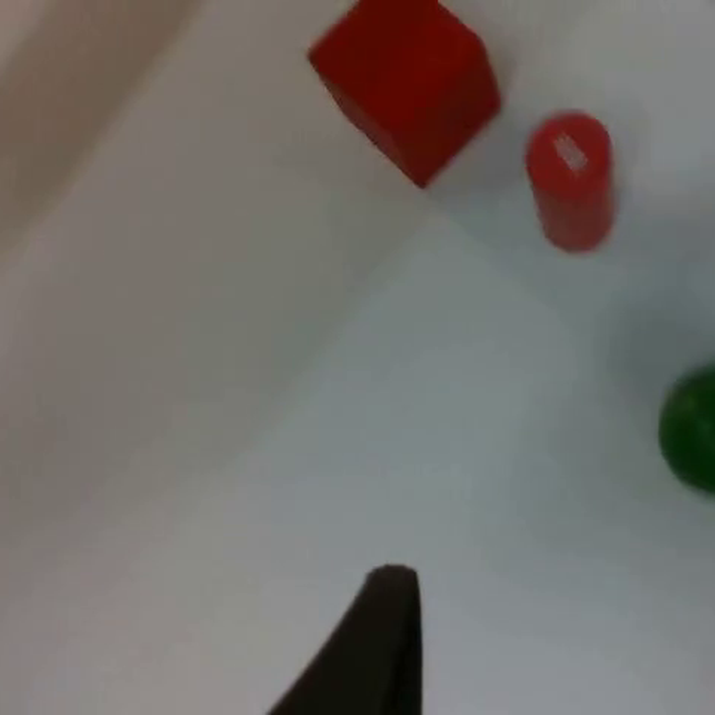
Any idea how wide the cylinder is? Reply in plain English.
=> roughly 1.0 inches
distance from camera to the cylinder? Reply in plain English.
=> It's 11.7 inches away.
Estimate the real-world distance between the cylinder located at (569, 180) and the cube located at (404, 85). Reply in plain English.
=> About 2.9 inches, straight-line.
